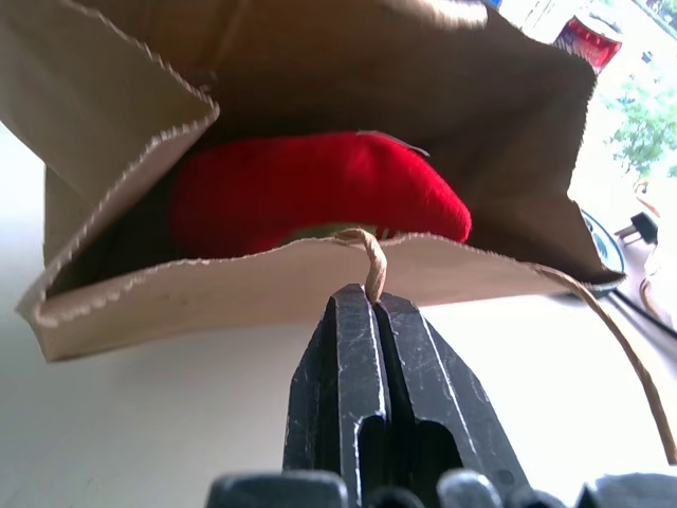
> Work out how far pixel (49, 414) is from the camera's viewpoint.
around 0.170 metres
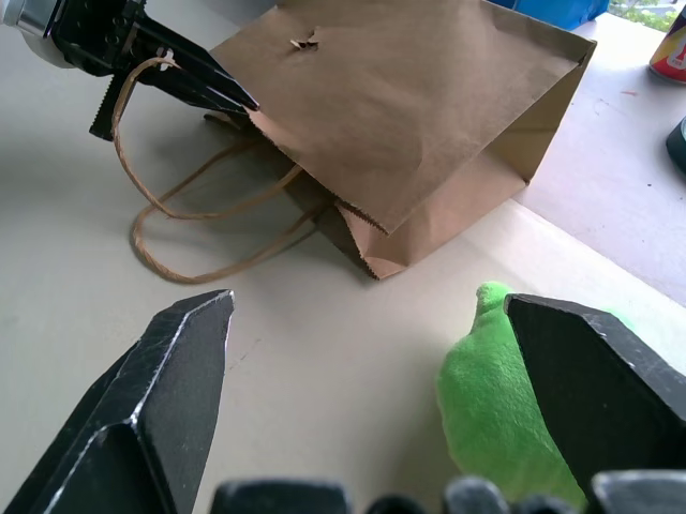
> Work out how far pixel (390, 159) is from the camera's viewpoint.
around 0.220 metres
